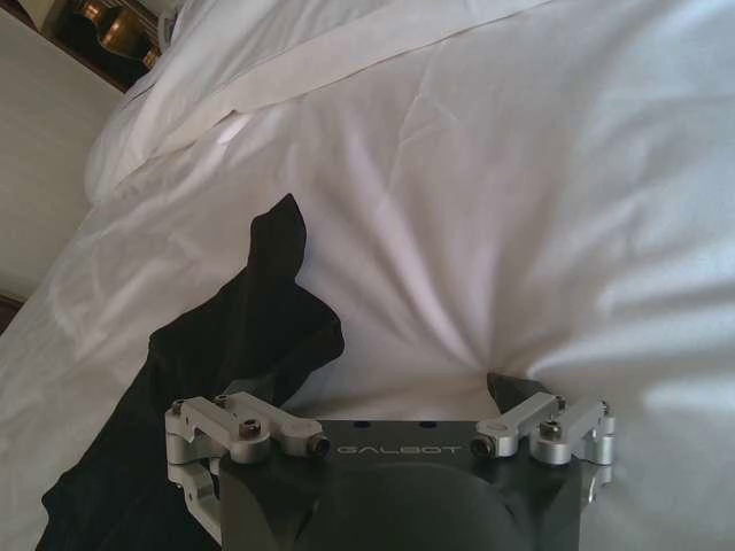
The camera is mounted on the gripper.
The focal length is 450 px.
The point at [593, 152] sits 211 mm from the camera.
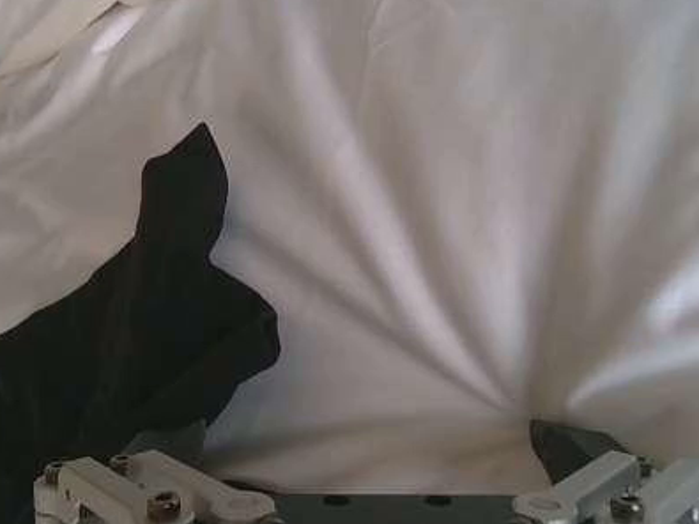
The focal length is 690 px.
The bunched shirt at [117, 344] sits 297 mm from the camera.
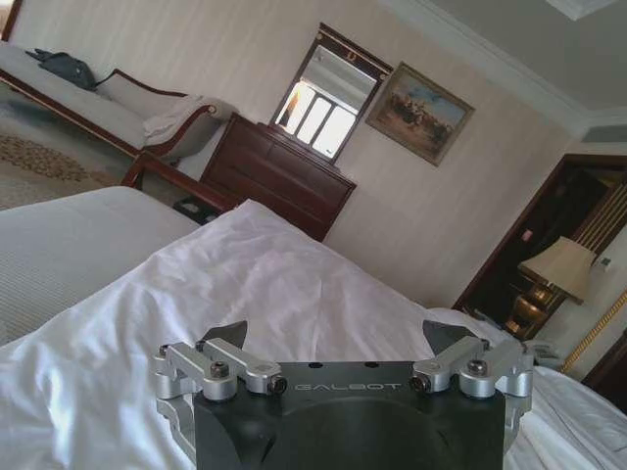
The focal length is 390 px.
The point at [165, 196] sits 3156 mm from the camera.
